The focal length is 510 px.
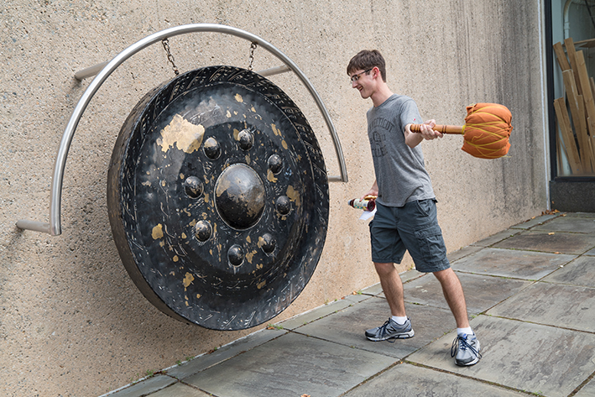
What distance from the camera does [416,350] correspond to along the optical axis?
298 centimetres

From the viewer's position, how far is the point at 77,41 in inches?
98.0

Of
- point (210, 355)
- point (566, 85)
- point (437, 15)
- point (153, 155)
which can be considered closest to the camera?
point (153, 155)

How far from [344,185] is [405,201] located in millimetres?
1215

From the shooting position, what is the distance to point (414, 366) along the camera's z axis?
2771 millimetres

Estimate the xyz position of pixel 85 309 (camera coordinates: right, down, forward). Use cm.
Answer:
(-106, 55, 255)

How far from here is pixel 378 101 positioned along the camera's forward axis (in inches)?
118

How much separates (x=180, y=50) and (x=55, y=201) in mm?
1350

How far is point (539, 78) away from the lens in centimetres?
718

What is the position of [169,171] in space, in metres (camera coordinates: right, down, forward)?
(-0.53, -0.11, 2.11)

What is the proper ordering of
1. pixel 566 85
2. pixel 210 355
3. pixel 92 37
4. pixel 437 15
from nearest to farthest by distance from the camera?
pixel 92 37
pixel 210 355
pixel 437 15
pixel 566 85

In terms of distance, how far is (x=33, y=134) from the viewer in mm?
2355

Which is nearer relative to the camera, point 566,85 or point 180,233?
point 180,233

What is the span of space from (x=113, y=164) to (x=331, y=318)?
6.87ft

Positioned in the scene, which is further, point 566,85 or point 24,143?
point 566,85

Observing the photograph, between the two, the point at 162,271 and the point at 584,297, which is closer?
the point at 162,271

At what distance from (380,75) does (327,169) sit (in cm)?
108

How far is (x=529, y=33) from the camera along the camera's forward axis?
6.94m

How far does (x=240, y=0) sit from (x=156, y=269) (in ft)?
6.44

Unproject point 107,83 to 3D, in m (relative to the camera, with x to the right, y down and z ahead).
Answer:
(-0.97, -0.59, 2.61)

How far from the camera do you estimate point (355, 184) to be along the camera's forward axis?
4218 mm

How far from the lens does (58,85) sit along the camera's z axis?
2.43 metres

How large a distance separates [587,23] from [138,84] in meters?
6.69
